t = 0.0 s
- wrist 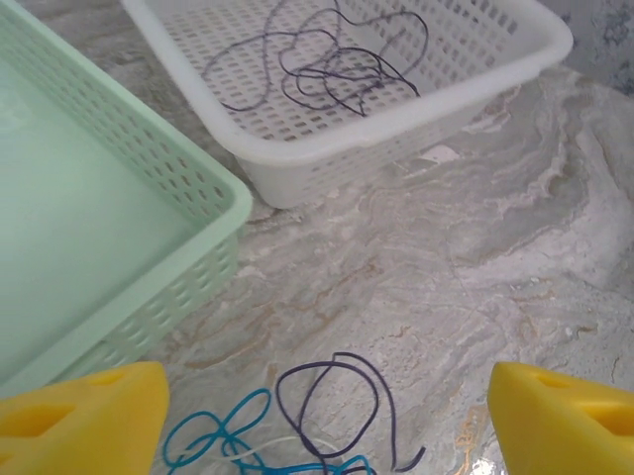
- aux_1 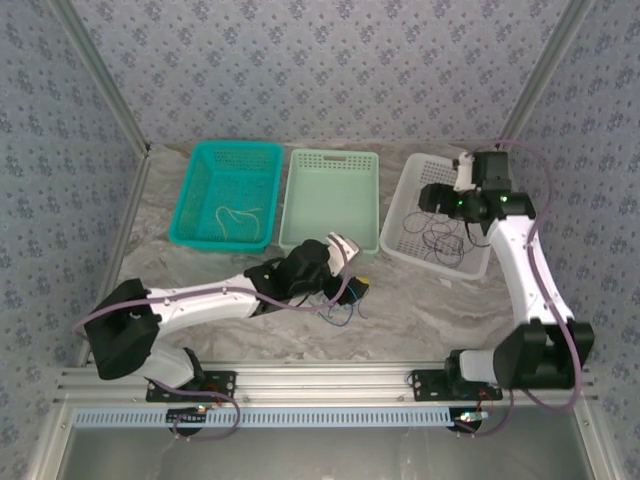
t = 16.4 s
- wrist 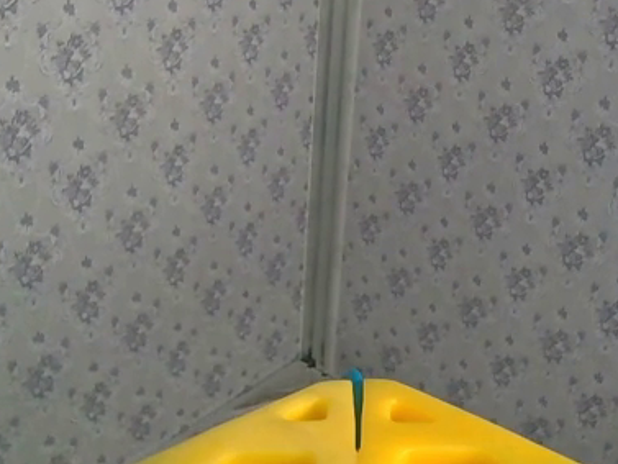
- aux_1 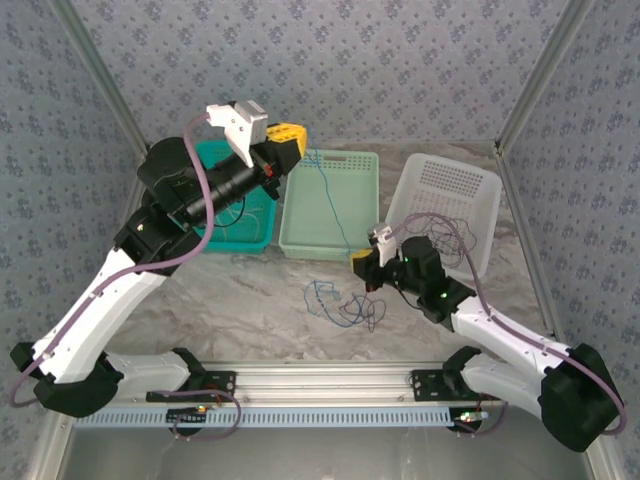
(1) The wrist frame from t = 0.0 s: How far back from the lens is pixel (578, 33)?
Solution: 469 millimetres.
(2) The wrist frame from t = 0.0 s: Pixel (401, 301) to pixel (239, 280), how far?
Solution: 110 millimetres.
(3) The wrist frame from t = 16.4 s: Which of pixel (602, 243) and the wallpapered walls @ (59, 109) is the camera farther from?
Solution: Pixel (602, 243).
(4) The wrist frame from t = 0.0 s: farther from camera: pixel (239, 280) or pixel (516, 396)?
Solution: Pixel (239, 280).
